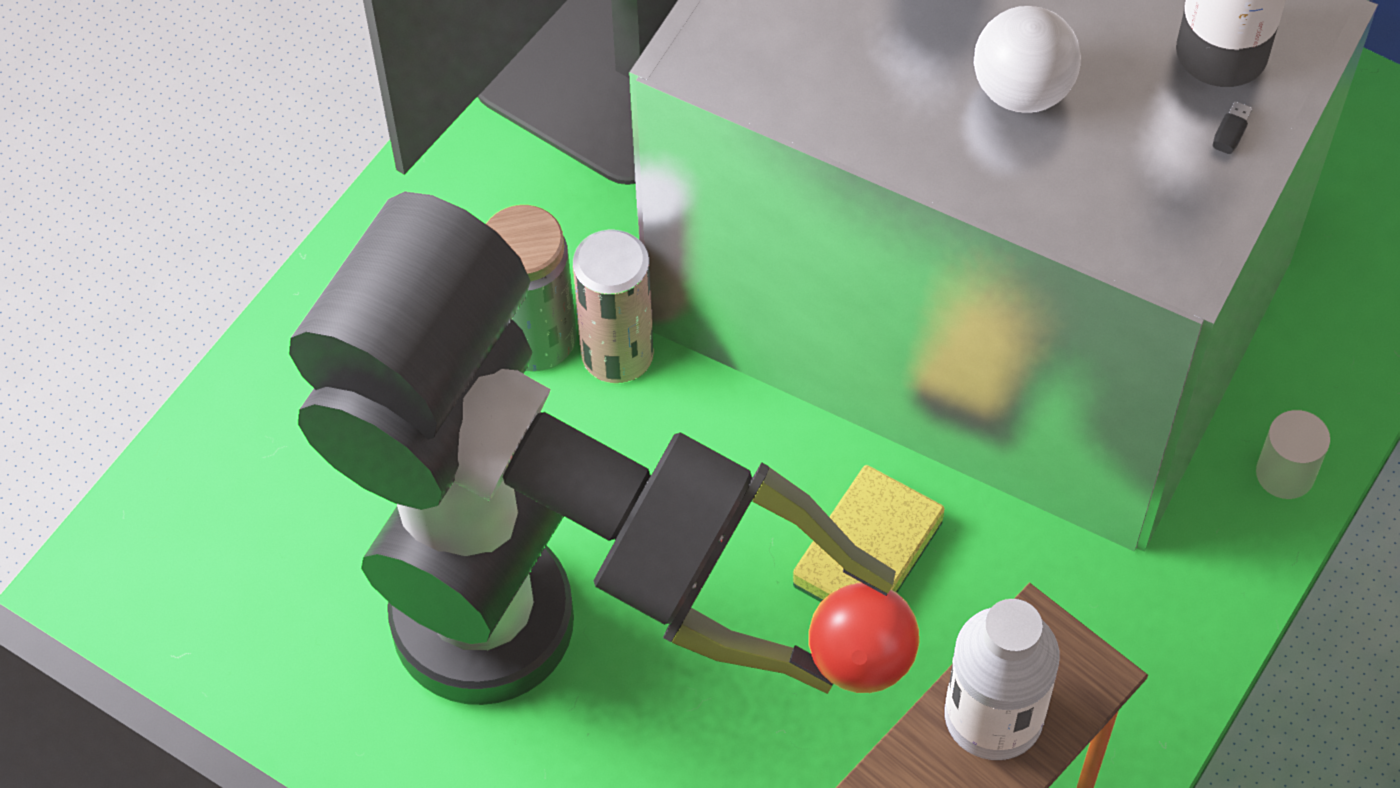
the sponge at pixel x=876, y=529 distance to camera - 1.87m.
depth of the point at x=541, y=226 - 1.86m.
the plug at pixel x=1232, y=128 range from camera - 1.67m.
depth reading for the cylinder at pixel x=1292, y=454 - 1.86m.
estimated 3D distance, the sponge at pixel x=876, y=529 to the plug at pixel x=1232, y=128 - 0.39m.
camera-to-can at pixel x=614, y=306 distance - 1.86m.
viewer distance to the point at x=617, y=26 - 2.03m.
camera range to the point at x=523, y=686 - 1.82m.
